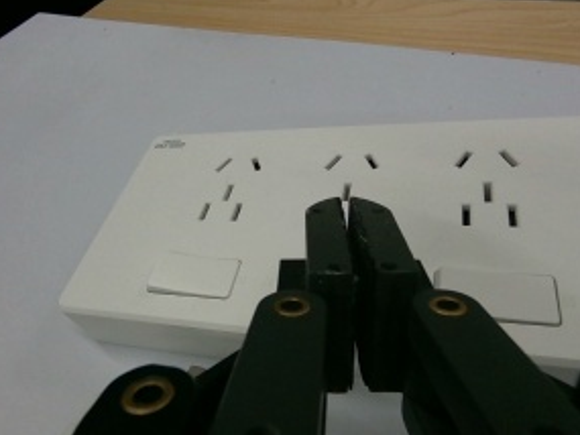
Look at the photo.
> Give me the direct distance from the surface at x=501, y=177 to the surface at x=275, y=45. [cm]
approx 18.3 centimetres
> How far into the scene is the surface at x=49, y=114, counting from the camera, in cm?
29.1 centimetres or so.
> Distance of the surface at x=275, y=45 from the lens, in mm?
Looks like 272 millimetres.
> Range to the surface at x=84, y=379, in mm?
Roughly 158 millimetres from the viewpoint.
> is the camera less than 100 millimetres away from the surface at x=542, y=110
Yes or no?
no
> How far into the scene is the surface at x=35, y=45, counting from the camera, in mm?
Maybe 380 millimetres.
